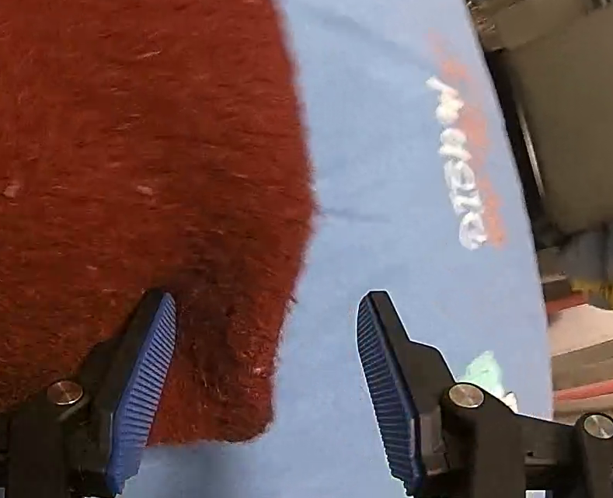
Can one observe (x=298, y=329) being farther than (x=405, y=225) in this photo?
No

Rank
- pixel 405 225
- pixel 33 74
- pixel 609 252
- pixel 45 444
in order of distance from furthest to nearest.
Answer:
1. pixel 609 252
2. pixel 405 225
3. pixel 33 74
4. pixel 45 444

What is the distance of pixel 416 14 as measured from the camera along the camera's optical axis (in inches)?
15.79

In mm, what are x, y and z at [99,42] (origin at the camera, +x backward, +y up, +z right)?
(-122, 60, -61)

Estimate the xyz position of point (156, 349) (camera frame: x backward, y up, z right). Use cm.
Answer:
(-10.3, -2.3, -3.3)

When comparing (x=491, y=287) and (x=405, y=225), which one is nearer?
(x=405, y=225)

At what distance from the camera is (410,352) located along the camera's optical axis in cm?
9.5

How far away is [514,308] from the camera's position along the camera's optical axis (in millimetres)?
405

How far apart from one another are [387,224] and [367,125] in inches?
2.44

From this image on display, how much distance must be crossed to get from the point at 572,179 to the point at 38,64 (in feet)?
2.96

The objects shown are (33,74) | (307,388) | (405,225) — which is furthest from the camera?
(405,225)

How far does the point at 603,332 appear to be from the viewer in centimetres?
232.1

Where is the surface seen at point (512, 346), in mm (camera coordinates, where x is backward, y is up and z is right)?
(-387, -88, 179)

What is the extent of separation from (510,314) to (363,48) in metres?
0.26

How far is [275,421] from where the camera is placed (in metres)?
0.19

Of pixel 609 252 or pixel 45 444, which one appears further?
pixel 609 252

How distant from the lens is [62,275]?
114 mm

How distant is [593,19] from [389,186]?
0.74 metres

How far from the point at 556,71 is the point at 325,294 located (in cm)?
80.2

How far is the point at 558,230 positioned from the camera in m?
0.86

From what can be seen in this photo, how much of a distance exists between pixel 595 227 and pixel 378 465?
2.615 feet

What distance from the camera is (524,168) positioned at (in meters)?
0.87

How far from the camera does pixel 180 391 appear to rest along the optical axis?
0.15m
